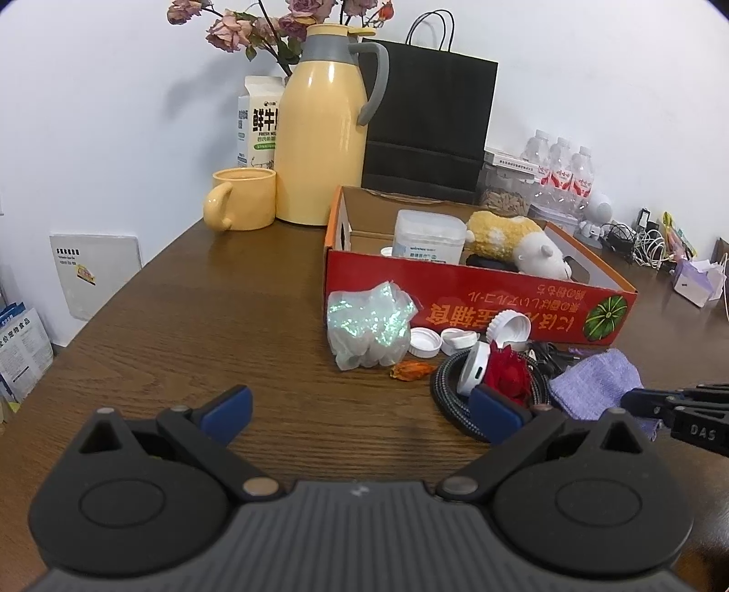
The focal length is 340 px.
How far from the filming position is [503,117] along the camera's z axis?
2.048 ft

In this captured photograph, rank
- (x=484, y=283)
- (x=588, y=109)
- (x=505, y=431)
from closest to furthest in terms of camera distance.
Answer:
(x=505, y=431) < (x=484, y=283) < (x=588, y=109)

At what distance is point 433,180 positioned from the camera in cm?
59.9

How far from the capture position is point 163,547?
3.7cm

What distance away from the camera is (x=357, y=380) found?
240 millimetres

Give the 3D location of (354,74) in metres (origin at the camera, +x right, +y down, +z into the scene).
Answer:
(-0.010, -0.329, 0.410)

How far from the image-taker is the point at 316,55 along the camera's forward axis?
0.386 m

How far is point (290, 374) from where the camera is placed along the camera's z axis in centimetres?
23.8

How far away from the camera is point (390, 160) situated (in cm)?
58.7

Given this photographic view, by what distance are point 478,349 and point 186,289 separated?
27.8 centimetres

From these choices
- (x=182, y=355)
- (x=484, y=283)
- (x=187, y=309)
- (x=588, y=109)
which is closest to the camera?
(x=182, y=355)

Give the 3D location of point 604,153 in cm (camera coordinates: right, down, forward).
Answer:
(61.1, -38.0, 63.3)

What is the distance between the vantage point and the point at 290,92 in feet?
1.347

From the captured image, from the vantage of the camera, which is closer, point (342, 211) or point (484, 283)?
point (484, 283)

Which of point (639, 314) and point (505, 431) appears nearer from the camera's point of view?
point (505, 431)

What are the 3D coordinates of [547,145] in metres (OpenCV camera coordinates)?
(0.421, -0.358, 0.628)

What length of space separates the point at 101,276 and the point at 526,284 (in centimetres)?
111.2

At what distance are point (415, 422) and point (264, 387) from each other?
105 millimetres

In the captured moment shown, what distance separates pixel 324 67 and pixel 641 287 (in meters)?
0.695

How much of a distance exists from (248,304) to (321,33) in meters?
0.394

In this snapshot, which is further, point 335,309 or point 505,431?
point 335,309

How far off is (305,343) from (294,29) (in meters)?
0.477

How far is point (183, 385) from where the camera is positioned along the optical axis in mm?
211
